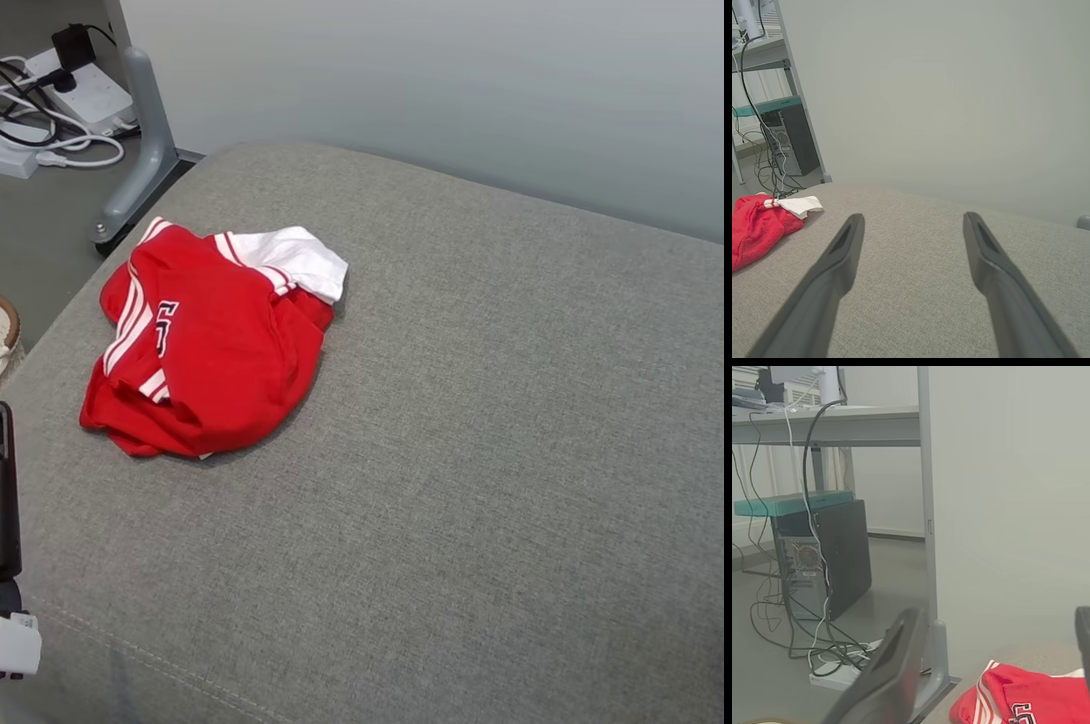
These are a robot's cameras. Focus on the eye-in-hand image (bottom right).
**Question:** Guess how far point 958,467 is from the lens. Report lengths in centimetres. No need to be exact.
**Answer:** approx. 90cm

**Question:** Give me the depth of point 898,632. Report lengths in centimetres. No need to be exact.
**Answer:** approx. 9cm

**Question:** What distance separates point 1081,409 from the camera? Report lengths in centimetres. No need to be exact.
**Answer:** approx. 73cm

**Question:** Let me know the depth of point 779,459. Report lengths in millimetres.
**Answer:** approx. 3063mm

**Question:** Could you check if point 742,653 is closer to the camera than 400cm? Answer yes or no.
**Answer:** yes

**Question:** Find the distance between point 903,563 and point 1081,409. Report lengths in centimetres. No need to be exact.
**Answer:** approx. 216cm

